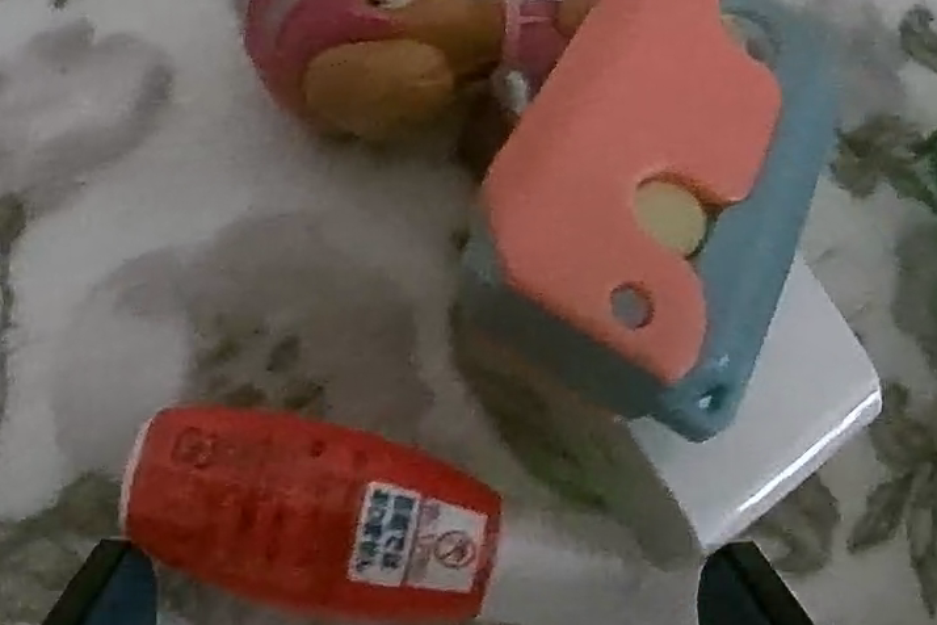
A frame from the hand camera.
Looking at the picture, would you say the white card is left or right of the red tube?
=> right
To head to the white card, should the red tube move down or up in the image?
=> up
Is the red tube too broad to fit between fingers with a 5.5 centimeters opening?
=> no
